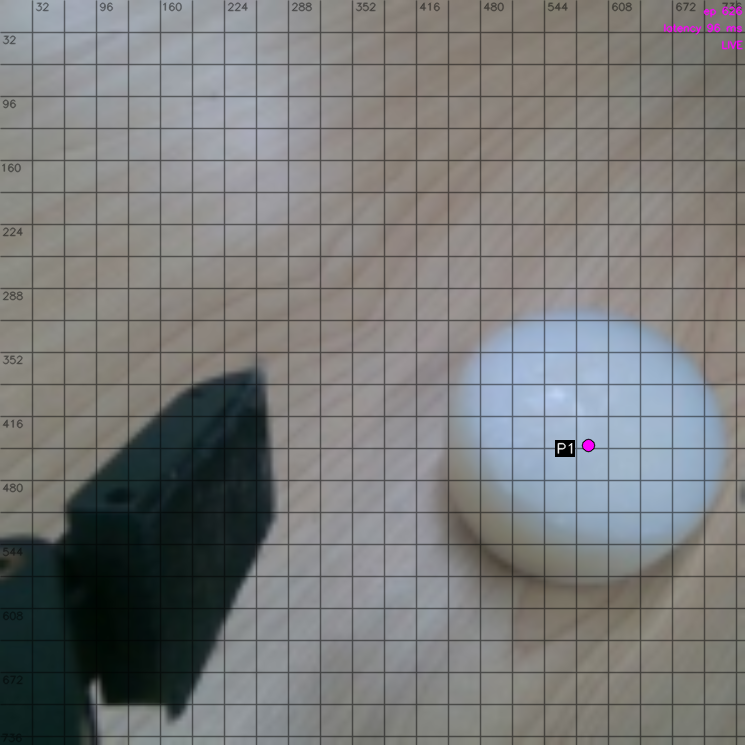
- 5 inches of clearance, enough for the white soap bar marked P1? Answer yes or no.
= yes
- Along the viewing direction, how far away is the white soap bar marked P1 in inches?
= 5.8
